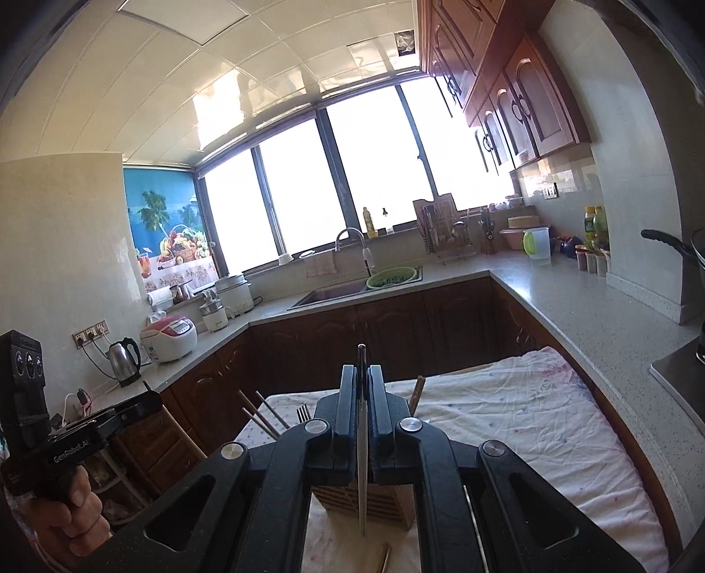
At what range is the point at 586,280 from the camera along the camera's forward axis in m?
0.698

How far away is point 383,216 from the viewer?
1860 millimetres

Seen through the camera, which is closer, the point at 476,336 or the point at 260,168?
the point at 476,336

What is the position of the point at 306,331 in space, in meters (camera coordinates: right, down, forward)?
(-0.296, 0.166, 1.531)

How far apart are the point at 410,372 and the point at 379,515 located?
122.6cm

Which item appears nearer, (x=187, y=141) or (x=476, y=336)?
(x=476, y=336)

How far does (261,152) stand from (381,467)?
8.338 ft

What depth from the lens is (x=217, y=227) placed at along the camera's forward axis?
7.524 ft

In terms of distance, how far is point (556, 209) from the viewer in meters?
1.199

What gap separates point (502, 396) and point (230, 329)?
60.05 inches

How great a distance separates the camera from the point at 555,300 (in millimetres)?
654

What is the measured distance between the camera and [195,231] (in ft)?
6.836

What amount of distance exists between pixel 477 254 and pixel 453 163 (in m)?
0.737

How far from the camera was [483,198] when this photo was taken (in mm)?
1734

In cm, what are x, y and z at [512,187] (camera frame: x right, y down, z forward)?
(114.1, -84.6, 164.4)

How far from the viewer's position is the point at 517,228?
139.3cm

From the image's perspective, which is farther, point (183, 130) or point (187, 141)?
point (187, 141)
